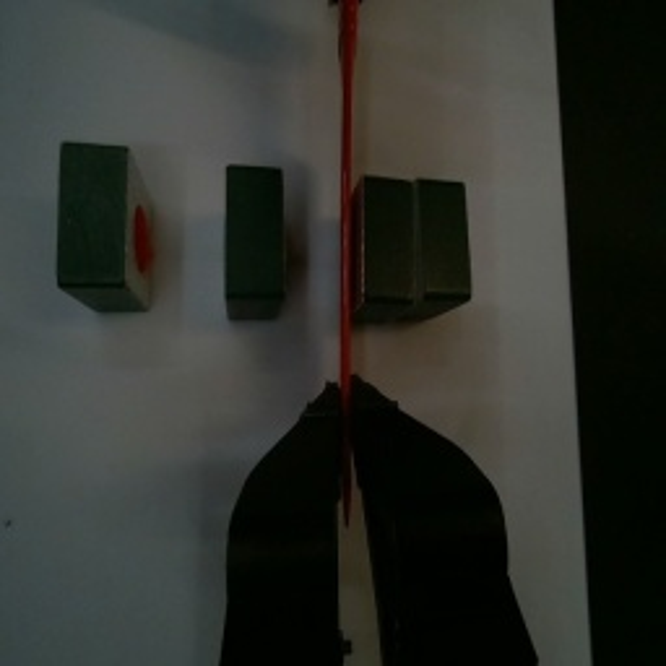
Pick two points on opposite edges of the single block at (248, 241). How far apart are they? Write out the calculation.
Real size ≈ 1.7 cm
Edges: (227, 241), (284, 241)
Apparent size = 284 − 227 = 57 px
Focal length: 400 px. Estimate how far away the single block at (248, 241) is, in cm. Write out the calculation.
Depth = focal length × real size / apparent size = 400 × 1.7 / 57 = 11.9 cm
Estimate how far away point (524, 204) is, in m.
0.173
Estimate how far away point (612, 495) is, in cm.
16.3
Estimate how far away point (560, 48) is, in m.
0.186
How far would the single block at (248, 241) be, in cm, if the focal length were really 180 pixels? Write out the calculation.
Depth = focal length × real size / apparent size = 180 × 1.7 / 57 = 5.4 cm
